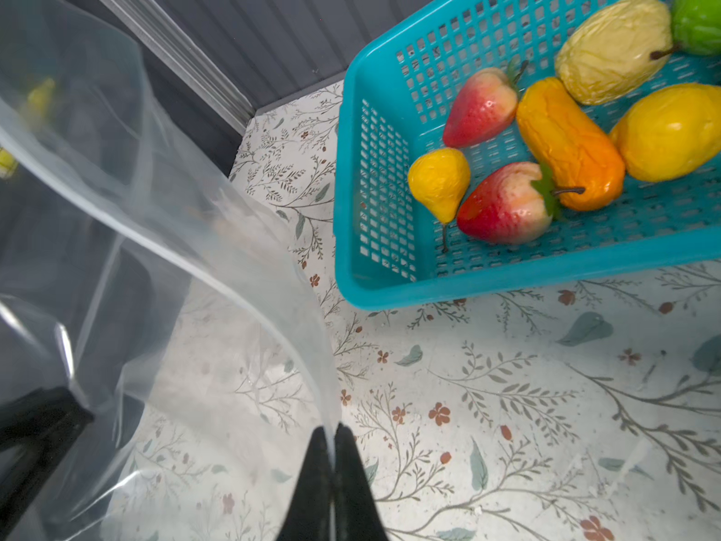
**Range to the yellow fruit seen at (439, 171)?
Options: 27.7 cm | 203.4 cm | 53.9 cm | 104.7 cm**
27.7 cm

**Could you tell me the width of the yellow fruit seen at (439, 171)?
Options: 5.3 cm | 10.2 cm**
5.3 cm

